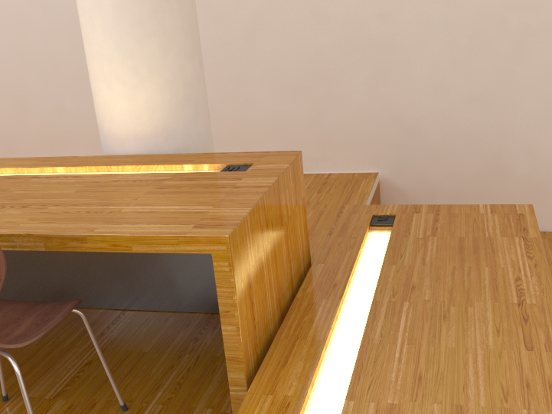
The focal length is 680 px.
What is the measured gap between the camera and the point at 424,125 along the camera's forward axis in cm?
390

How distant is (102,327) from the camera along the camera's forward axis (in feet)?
8.30

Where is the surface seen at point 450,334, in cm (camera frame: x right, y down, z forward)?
(46, 34, 180)

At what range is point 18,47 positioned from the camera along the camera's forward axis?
4411 mm

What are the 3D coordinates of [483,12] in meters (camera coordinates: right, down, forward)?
(1.12, -1.05, 3.61)

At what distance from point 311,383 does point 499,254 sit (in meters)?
0.92

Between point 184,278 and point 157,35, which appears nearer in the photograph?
point 157,35

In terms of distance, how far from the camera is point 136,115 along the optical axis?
7.92 feet

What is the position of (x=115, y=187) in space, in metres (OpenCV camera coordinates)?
(-0.48, -0.06, 2.06)

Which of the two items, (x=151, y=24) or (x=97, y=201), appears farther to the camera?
(x=151, y=24)

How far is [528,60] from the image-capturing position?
3634 millimetres

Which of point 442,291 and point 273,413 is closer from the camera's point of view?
point 273,413

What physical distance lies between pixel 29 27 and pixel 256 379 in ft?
11.3

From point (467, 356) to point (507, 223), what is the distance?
0.93 metres

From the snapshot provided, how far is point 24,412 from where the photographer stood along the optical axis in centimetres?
206

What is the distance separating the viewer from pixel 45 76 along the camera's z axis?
444 cm

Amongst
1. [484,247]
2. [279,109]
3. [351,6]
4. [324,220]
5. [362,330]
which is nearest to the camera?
[362,330]

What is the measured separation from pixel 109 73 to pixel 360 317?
1.22 metres

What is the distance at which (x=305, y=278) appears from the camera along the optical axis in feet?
7.24

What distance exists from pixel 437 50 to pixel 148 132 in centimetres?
198

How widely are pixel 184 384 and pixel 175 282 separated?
0.50 meters

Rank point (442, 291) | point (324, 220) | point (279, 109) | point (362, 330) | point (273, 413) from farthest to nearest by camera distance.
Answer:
point (279, 109) > point (324, 220) > point (442, 291) > point (362, 330) > point (273, 413)

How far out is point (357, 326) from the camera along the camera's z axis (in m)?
1.93
